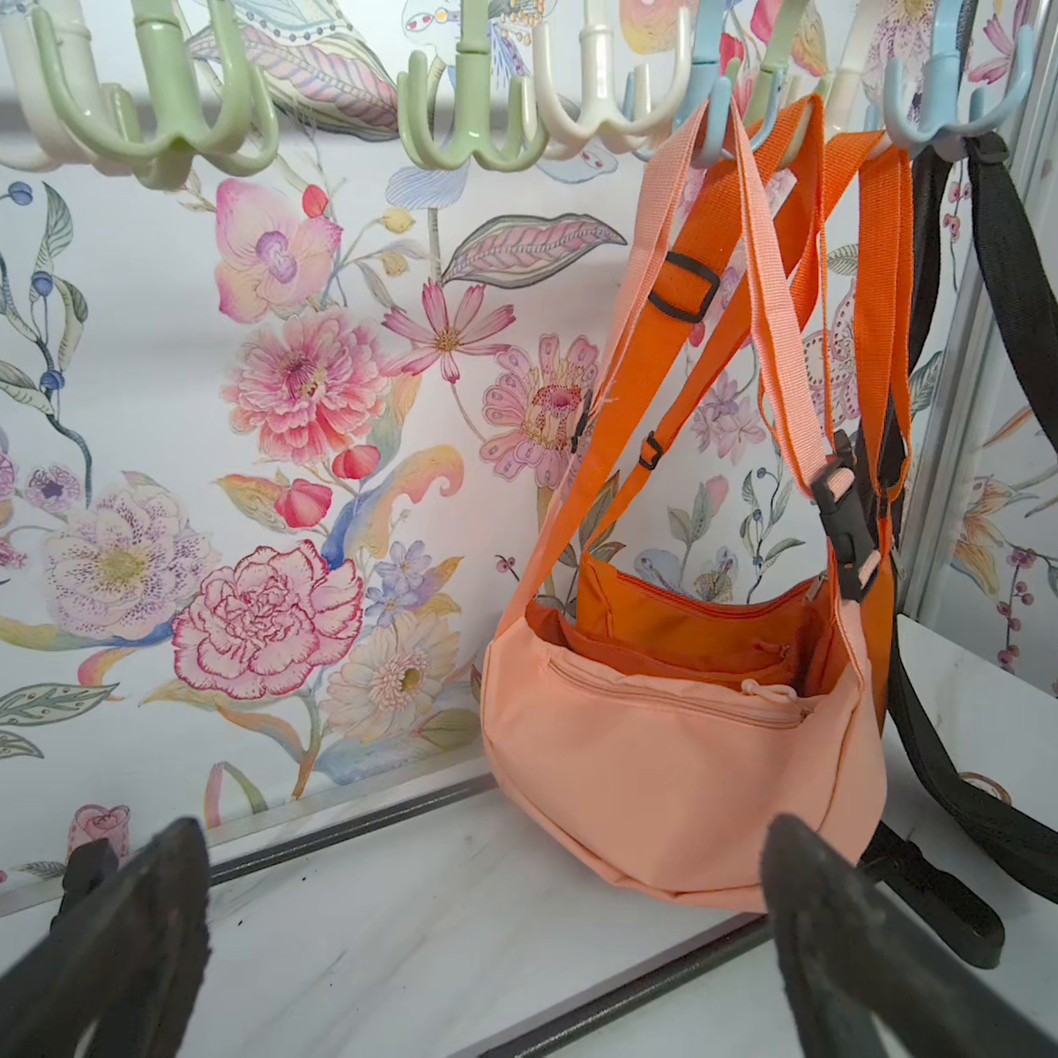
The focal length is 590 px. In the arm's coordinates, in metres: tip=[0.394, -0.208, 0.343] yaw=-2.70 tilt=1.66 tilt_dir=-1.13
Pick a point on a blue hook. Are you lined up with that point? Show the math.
Blue hook: at (711, 96)
Going straight down, the gripper lands: below the image
Error right in the image ≈ 0.113 m
Error up in the image ≈ 0.266 m
Image right, in the arm's axes = (cos(yaw), sin(yaw)) = (cos(-2.70), sin(-2.70)) = (-0.904, -0.427)
Image up, in the arm's axes = (-sin(yaw), cos(yaw)) = (0.427, -0.904)
Move = error right × image right + error up × image up = 0.113 × (-0.904, -0.427) + 0.266 × (0.427, -0.904) = (0.011, -0.289) m
New position = tip + move = (0.394, -0.208) + (0.011, -0.289) = (0.405, -0.497) m
Distance to move = √(0.011² + (-0.289)²) = 0.289 m
Lined up (within 0.02 m)? 0.289 ≥ 0.02, so no
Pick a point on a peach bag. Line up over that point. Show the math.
Peach bag: at (674, 760)
Going straight down, the gripper lands: below the image
Error right in the image ≈ 0.118 m
Error up in the image ≈ 0.245 m
Image right, in the arm's axes = (cos(yaw), sin(yaw)) = (cos(-2.70), sin(-2.70)) = (-0.904, -0.427)
Image up, in the arm's axes = (-sin(yaw), cos(yaw)) = (0.427, -0.904)
Move = error right × image right + error up × image up = 0.118 × (-0.904, -0.427) + 0.245 × (0.427, -0.904) = (-0.002, -0.272) m
New position = tip + move = (0.394, -0.208) + (-0.002, -0.272) = (0.392, -0.480) m
Distance to move = √((-0.002)² + (-0.272)²) = 0.272 m
Lined up before the move (within 0.02 m)? 0.272 ≥ 0.02, so no
